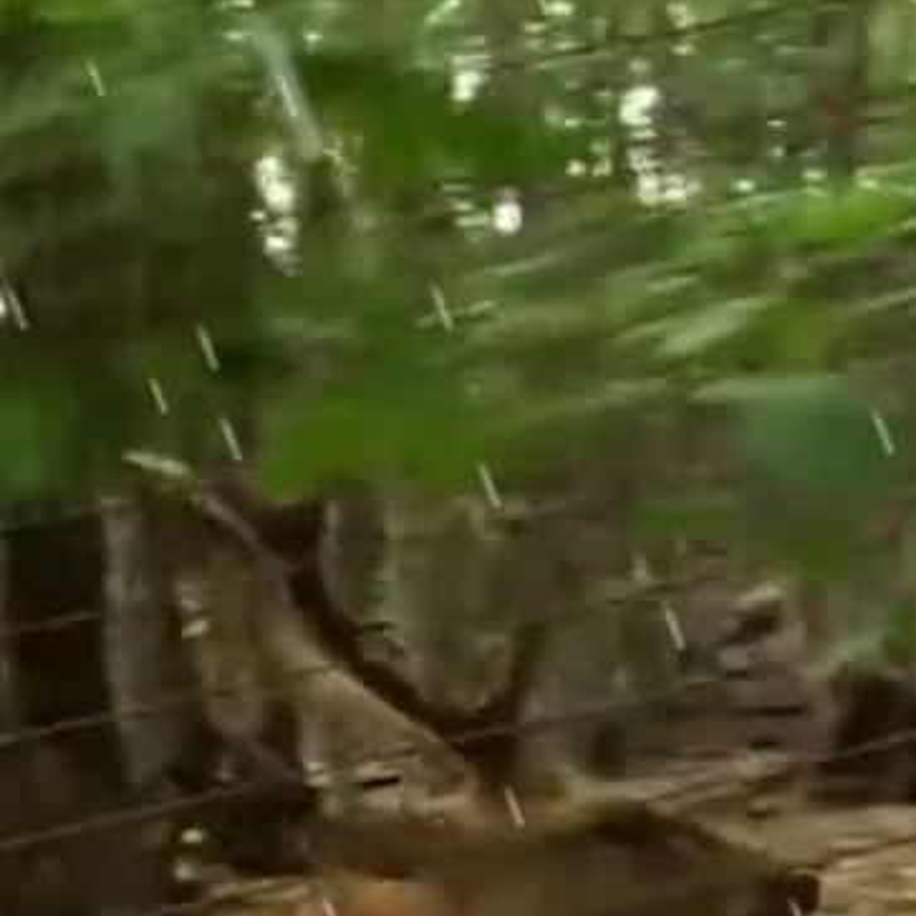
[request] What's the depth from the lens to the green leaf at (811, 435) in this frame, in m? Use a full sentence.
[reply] The distance from the camera to the green leaf at (811, 435) comes out to 2.09 metres.
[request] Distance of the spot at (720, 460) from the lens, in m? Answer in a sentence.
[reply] Along the camera's viewing axis, the spot at (720, 460) is 2.14 metres out.
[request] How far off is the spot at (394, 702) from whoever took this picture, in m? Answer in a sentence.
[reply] Along the camera's viewing axis, the spot at (394, 702) is 2.42 metres out.
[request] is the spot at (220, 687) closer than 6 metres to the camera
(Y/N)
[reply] Y
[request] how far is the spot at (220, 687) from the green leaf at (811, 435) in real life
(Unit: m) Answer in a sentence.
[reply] The real-world distance between the green leaf at (811, 435) and the spot at (220, 687) is approximately 0.45 metres.
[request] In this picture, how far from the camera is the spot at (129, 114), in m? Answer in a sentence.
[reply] The camera sees the spot at (129, 114) at a depth of 2.20 metres.
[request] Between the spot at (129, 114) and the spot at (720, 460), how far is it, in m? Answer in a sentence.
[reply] The estimated distance from the spot at (129, 114) to the spot at (720, 460) is 0.36 metres.
